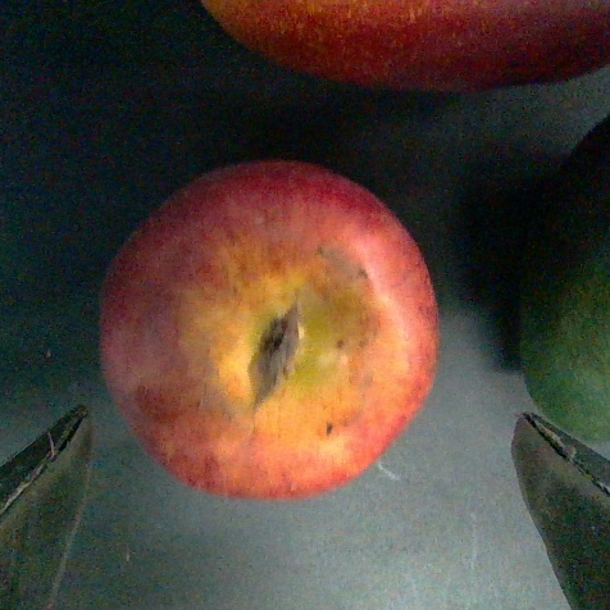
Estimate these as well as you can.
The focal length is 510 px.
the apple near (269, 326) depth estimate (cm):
8.2
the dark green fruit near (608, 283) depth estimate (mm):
103
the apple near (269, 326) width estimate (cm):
6.1
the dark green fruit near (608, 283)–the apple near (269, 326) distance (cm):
7.3
